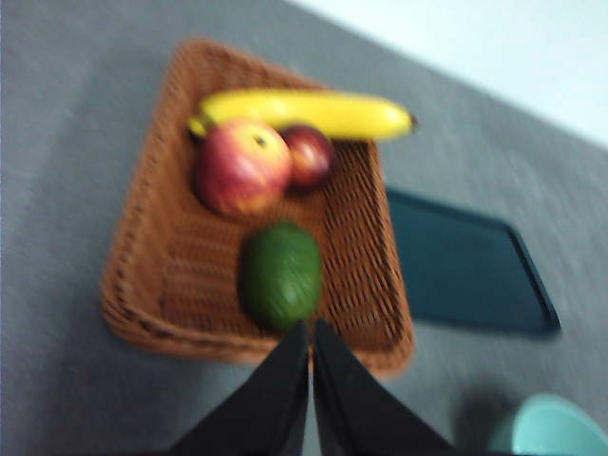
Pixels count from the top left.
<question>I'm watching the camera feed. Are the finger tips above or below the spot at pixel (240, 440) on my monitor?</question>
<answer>Above.</answer>
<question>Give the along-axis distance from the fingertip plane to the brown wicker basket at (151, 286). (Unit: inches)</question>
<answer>5.4 in.</answer>
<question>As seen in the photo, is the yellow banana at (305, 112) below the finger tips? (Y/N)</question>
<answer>N.</answer>
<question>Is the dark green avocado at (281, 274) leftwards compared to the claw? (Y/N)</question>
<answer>Y.</answer>
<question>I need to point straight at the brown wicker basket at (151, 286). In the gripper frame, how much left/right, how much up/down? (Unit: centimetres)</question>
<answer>Left: 10.1 cm; down: 5.8 cm.</answer>
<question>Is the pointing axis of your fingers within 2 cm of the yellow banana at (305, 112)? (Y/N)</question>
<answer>N.</answer>
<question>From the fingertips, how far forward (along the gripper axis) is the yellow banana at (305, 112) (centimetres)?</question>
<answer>28.7 cm.</answer>
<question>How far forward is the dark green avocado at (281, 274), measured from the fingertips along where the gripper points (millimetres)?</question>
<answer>144 mm.</answer>
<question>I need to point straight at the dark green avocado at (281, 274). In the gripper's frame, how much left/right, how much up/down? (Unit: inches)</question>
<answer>Left: 0.8 in; down: 2.1 in.</answer>
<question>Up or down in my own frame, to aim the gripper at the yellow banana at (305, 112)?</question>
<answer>Up.</answer>
